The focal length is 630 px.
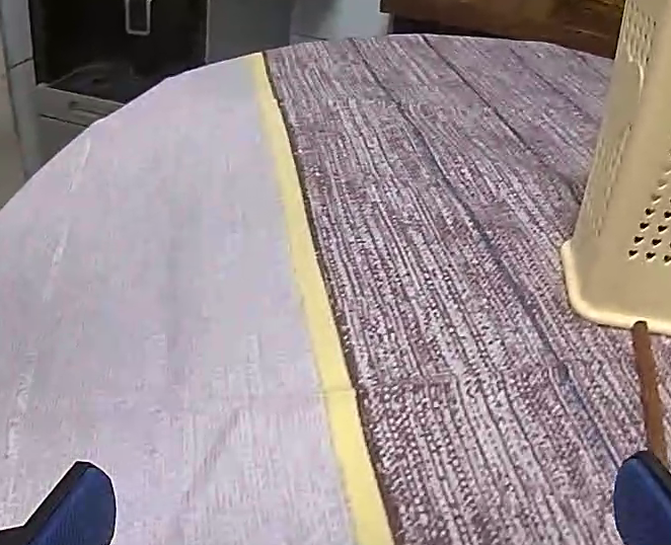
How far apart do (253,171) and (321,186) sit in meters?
0.039

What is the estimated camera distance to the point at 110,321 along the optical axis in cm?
24.0

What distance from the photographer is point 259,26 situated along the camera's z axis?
854mm

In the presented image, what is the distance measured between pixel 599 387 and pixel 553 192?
0.501ft

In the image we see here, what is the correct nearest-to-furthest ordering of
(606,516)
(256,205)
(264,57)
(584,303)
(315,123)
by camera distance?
(606,516) < (584,303) < (256,205) < (315,123) < (264,57)

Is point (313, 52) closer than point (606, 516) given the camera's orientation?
No

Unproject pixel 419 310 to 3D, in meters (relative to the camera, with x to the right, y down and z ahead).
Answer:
(0.035, 0.016, 0.259)

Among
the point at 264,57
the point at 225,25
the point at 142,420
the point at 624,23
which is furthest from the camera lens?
the point at 225,25

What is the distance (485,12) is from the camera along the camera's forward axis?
0.760 metres

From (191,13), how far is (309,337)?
2.008 ft

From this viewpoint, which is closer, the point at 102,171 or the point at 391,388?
the point at 391,388

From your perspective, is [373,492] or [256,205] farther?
[256,205]

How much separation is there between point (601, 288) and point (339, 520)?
15.3 centimetres

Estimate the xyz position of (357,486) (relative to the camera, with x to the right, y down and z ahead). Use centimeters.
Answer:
(0.7, 6.8, 18.9)

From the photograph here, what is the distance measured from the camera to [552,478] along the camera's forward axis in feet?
0.636

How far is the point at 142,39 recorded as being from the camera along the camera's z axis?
0.767 meters

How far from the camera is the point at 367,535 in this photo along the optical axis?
175mm

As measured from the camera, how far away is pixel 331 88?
1.467ft

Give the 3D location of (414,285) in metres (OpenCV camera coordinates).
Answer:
(0.034, 0.006, 0.272)

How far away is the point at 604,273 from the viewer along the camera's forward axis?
0.816 ft

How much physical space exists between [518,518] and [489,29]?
728 mm

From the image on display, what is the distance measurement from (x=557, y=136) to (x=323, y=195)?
7.67 inches

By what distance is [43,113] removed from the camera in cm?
87.8
